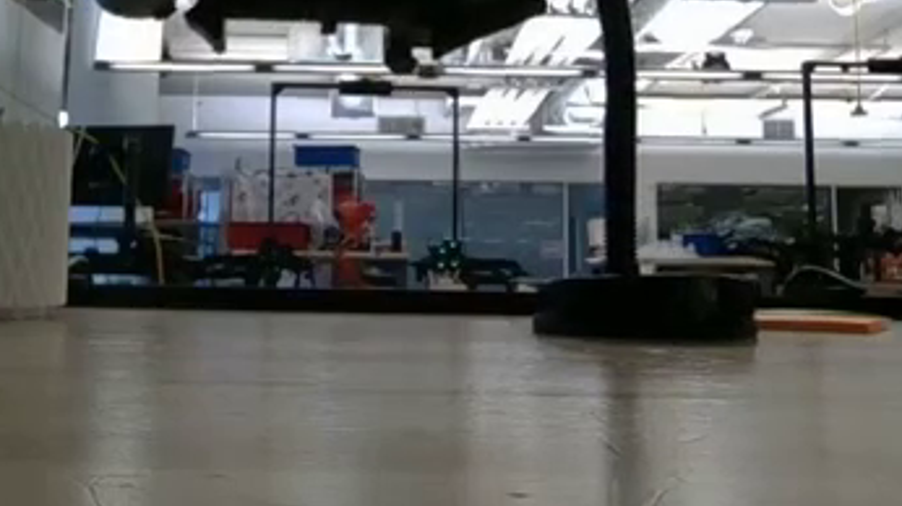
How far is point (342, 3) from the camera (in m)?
0.490
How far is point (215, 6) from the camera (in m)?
0.481
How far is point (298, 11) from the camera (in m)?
0.493
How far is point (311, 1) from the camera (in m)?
0.488
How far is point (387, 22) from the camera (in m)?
0.505
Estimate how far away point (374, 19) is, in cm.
50.2
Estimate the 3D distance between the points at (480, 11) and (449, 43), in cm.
3.0
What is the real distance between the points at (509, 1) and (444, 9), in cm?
4.2
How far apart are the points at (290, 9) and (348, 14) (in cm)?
3.3
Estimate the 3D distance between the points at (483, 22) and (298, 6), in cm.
12.6
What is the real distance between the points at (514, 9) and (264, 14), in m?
0.162
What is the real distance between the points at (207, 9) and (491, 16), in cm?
18.1
